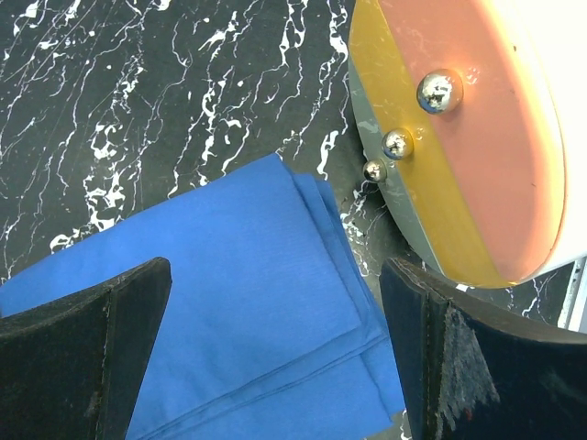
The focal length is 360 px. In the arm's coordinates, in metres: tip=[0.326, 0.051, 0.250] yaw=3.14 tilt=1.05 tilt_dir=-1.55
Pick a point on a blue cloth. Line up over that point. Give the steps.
Blue cloth: pixel (271, 348)
Spot straight below the gripper: (289, 274)
Error right in the image ≈ -0.015 m
Error up in the image ≈ -0.060 m
Image right, in the arm's axes = (cos(yaw), sin(yaw)) = (cos(3.14), sin(3.14)) = (-1.000, 0.002)
Image up, in the arm's axes = (-sin(yaw), cos(yaw)) = (-0.002, -1.000)
Move = error right * image right + error up * image up = -0.015 * (-1.000, 0.002) + (-0.060) * (-0.002, -1.000) = (0.015, 0.060) m
New position = tip + move = (0.326, 0.051) + (0.015, 0.060) = (0.341, 0.111) m
Distance to move = sqrt(0.015^2 + 0.060^2) = 0.062 m
Lined up already (within 0.02 m)? 0.062 >= 0.02, so no
